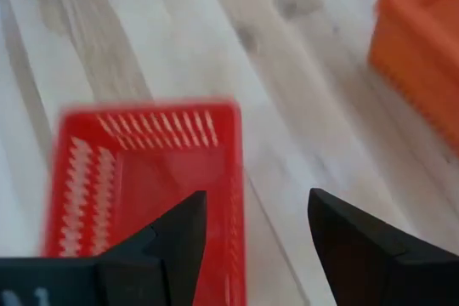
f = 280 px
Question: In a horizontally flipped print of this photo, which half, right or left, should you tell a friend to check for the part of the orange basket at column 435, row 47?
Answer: left

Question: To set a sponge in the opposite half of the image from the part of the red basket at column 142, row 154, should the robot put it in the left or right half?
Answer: right

